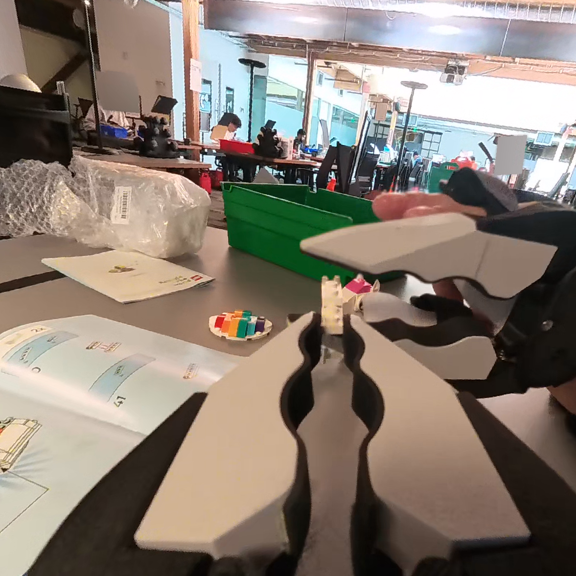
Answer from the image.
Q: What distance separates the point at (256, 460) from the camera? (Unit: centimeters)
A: 7.4 cm
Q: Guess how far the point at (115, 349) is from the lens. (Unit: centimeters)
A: 32.2 cm
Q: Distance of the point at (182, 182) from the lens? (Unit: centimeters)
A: 62.4 cm
